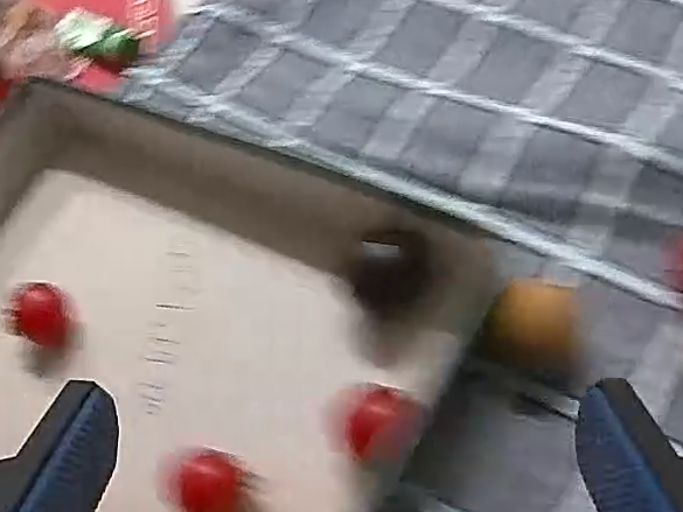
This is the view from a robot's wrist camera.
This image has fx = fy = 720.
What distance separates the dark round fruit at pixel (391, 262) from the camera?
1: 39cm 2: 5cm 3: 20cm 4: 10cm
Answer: 3
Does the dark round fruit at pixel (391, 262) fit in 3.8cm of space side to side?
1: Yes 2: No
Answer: 1
